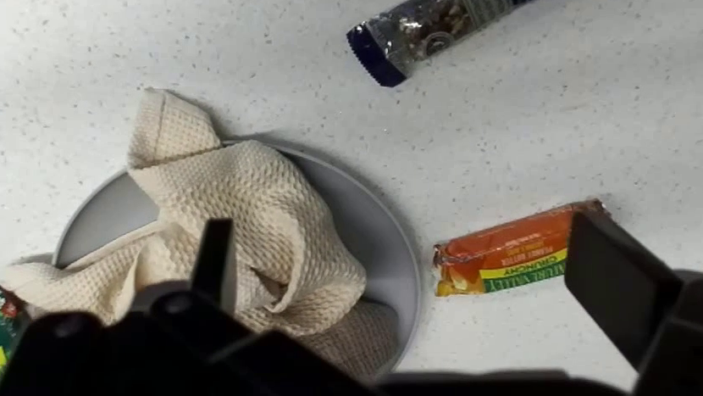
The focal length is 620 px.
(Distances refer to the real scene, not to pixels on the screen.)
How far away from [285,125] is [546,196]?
18.8 cm

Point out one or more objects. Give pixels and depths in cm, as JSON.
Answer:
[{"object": "plate", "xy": [384, 262], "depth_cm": 44.9}, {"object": "pale towel", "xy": [262, 202], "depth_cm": 37.9}]

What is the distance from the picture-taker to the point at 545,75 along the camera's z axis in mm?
400

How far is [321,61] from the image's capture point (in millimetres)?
379

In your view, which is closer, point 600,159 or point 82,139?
point 82,139

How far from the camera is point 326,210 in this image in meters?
0.391

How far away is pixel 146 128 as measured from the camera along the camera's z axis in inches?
14.64

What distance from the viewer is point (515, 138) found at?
419mm

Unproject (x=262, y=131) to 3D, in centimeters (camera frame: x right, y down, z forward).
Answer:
(-5.8, -4.4, 39.8)

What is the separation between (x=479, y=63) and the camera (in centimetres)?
39.1

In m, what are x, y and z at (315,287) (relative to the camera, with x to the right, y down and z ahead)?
(-0.022, 0.053, 0.370)

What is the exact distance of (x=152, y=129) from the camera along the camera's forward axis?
0.372m

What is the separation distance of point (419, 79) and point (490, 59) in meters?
0.045

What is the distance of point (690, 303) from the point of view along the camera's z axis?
0.113 metres

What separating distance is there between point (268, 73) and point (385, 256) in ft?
0.511

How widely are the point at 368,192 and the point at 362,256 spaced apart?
0.060m

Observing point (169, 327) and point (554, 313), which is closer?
point (169, 327)

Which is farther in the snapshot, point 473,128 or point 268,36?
point 473,128
